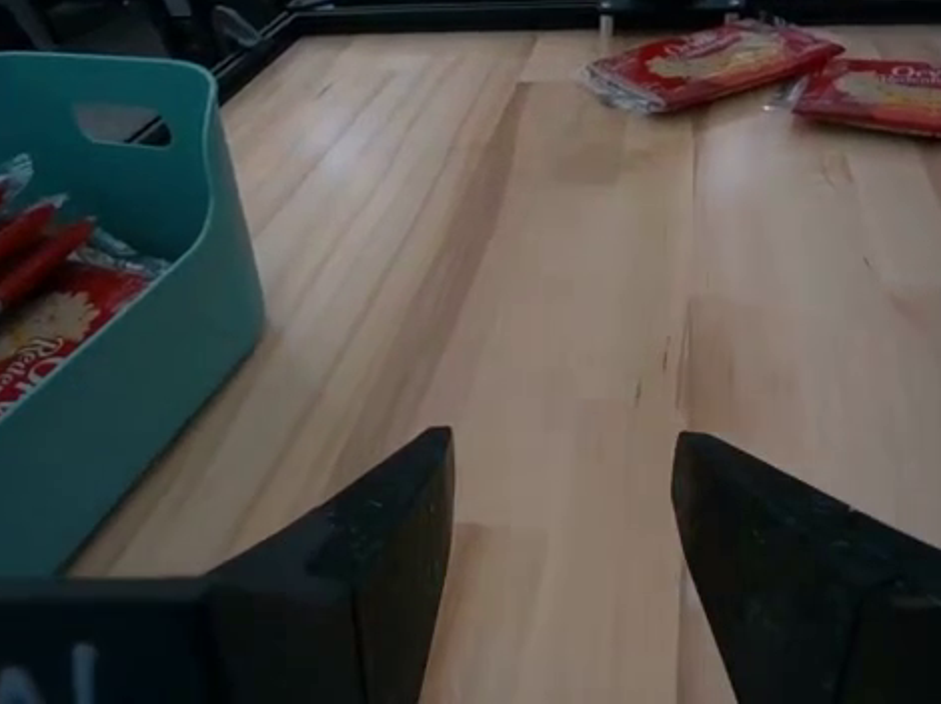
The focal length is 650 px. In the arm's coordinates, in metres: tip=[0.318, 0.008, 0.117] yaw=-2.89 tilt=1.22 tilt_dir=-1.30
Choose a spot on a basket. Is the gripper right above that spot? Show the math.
Basket: at (91, 415)
Going straight down, the gripper lands: below the picture
Gap right in the picture ≈ -0.162 m
Gap up in the picture ≈ 0.085 m
Picture right, in the arm's axes = (cos(yaw), sin(yaw)) = (cos(-2.89), sin(-2.89)) = (-0.969, -0.249)
Picture up, in the arm's axes = (-sin(yaw), cos(yaw)) = (0.249, -0.969)
Move = gap right × picture right + gap up × picture up = -0.162 × (-0.969, -0.249) + 0.085 × (0.249, -0.969) = (0.178, -0.042) m
Target = tip + move = (0.318, 0.008) + (0.178, -0.042) = (0.496, -0.034) m
Length of the move = √(0.178² + (-0.042)²) = 0.183 m
Lined up (within 0.02 m)? 0.183 ≥ 0.02, so no
